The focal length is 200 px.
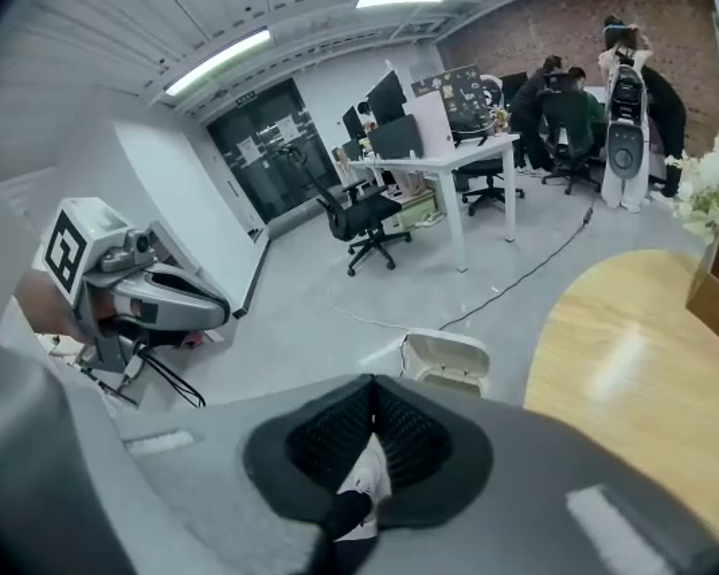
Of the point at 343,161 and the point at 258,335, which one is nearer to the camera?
the point at 258,335

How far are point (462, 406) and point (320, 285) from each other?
1.89m

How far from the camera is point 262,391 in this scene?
1.25 metres

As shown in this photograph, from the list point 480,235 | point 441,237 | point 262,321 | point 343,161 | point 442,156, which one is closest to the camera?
point 442,156

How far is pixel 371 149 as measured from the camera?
5.528 ft

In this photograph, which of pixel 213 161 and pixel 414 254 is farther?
pixel 213 161

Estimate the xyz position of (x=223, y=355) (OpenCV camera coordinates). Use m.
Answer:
(-1.309, 0.662, 1.732)

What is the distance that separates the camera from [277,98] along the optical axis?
2.83m

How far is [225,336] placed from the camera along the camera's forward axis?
1802 mm

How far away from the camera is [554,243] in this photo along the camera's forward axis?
1.07m

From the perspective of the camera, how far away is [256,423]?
0.182 feet

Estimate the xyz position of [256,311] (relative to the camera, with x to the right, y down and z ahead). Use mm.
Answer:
(-1122, 261, 2084)

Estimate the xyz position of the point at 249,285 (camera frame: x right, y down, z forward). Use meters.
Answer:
(-1.413, -0.016, 2.444)

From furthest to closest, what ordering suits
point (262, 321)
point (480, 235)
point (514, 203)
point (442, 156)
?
point (262, 321) → point (480, 235) → point (514, 203) → point (442, 156)

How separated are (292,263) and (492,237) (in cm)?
228.7

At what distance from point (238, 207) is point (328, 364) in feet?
11.93

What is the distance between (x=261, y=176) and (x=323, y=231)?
214.7 centimetres

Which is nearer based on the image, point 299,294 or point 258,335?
point 258,335

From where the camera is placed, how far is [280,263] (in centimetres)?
277.2

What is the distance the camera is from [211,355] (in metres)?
1.82

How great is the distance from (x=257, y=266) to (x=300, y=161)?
6.862ft

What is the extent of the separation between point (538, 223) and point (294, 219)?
12.895 feet

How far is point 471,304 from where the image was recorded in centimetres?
109.2
